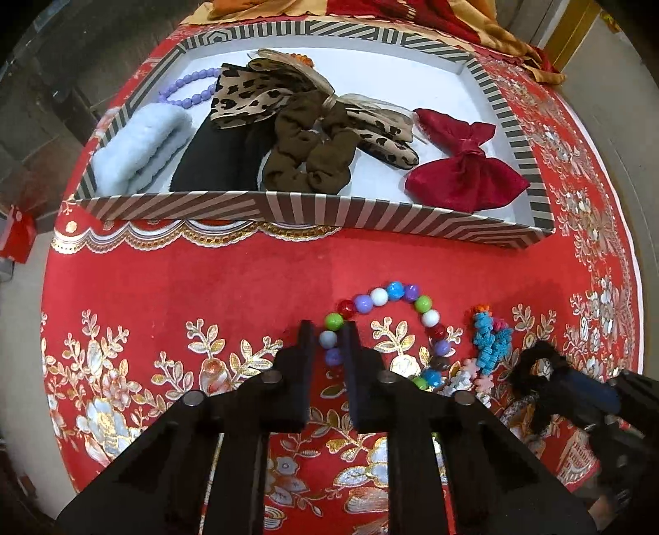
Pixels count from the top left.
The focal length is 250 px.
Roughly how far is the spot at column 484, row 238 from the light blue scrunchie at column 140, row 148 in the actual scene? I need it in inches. About 9.0 inches
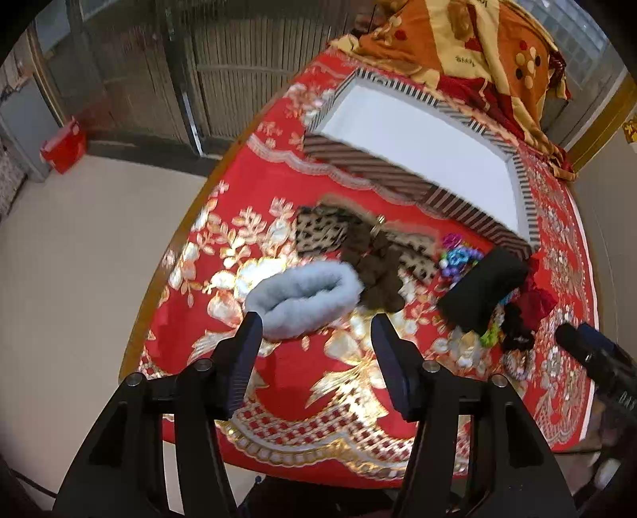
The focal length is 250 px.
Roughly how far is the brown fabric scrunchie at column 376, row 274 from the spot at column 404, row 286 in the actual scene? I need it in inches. About 1.9 inches
